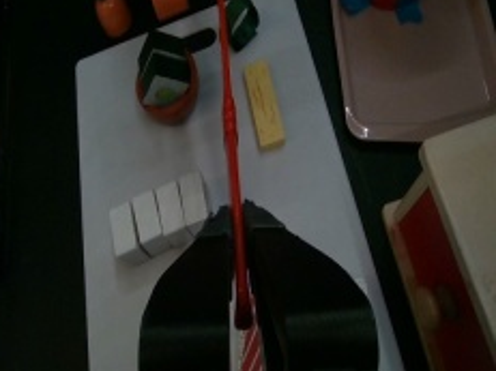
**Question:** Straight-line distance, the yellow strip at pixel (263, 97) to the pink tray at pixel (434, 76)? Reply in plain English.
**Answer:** I'd say 17.2 cm.

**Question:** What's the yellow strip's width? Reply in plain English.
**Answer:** My estimate is 2.4 cm.

